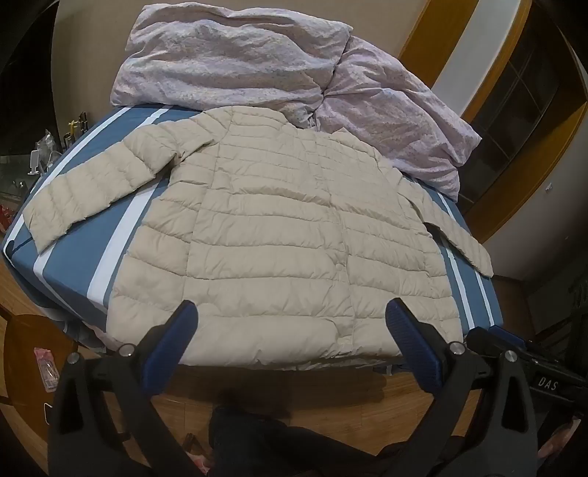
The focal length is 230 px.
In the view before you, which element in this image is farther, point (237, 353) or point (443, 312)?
point (443, 312)

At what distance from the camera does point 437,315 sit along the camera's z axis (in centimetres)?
31.3

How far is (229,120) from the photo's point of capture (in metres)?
0.445

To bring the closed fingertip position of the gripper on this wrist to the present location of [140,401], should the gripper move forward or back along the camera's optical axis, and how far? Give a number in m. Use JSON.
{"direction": "back", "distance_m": 0.088}

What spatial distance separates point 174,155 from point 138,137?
0.127 metres

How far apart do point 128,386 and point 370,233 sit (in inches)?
14.28

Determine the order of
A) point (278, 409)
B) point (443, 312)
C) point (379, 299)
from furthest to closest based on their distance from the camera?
point (278, 409), point (443, 312), point (379, 299)

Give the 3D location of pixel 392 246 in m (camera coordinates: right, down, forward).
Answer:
(0.168, 0.011, 0.358)

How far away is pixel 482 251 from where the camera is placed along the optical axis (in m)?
0.539

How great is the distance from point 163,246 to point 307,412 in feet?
3.130

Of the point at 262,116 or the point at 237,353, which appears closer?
the point at 237,353

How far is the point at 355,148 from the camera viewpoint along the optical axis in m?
0.558

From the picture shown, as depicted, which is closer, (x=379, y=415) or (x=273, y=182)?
(x=273, y=182)

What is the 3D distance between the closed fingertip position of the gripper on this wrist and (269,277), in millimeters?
129

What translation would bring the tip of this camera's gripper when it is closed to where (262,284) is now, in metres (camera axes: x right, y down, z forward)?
(-0.034, 0.015, 0.117)

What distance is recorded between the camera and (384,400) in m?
0.885

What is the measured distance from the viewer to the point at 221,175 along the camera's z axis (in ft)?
1.101

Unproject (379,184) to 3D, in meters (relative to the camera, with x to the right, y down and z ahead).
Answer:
(0.203, -0.130, 0.495)

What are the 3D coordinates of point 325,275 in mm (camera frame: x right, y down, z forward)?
(41, 44, 276)

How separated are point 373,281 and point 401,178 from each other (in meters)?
0.402

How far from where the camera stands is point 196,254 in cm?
25.4

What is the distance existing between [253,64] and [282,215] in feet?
1.450

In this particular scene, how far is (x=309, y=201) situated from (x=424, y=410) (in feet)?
4.667

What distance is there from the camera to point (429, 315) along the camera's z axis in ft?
1.001

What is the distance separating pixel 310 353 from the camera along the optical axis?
0.699ft

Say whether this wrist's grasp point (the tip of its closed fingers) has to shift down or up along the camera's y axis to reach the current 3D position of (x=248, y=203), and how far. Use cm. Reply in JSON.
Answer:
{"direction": "up", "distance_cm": 8.7}

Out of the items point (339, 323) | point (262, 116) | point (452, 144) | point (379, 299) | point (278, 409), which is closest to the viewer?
point (339, 323)
